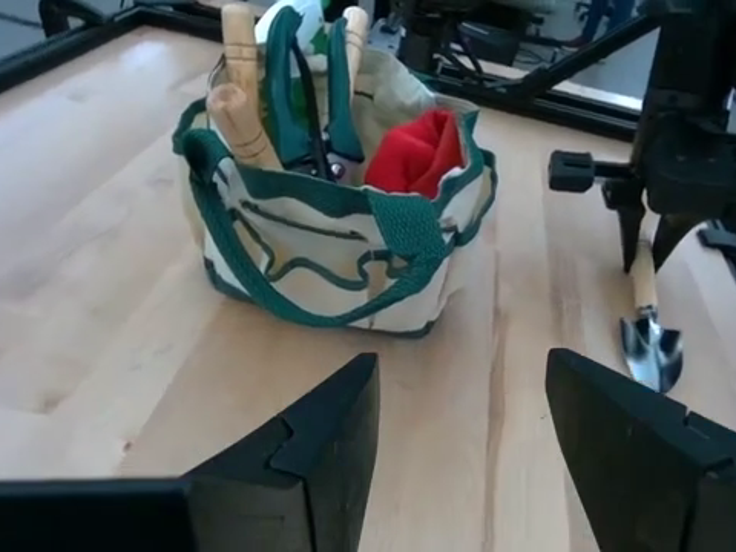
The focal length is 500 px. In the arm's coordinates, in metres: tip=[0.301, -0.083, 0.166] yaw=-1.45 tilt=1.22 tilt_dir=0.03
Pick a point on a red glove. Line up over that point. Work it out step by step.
Red glove: at (413, 154)
Going straight down, the gripper lands: below the picture
Gap right in the picture ≈ -0.002 m
Gap up in the picture ≈ 0.172 m
Picture right, in the arm's axes = (cos(yaw), sin(yaw)) = (cos(-1.45), sin(-1.45)) = (0.121, -0.993)
Picture up, in the arm's axes = (-sin(yaw), cos(yaw)) = (0.993, 0.121)
Move = gap right × picture right + gap up × picture up = -0.002 × (0.121, -0.993) + 0.172 × (0.993, 0.121) = (0.171, 0.023) m
Target = tip + move = (0.301, -0.083) + (0.171, 0.023) = (0.472, -0.060) m
Length of the move = √(0.171² + 0.023²) = 0.173 m
Already lined up (within 0.02 m)? 0.173 ≥ 0.02, so no
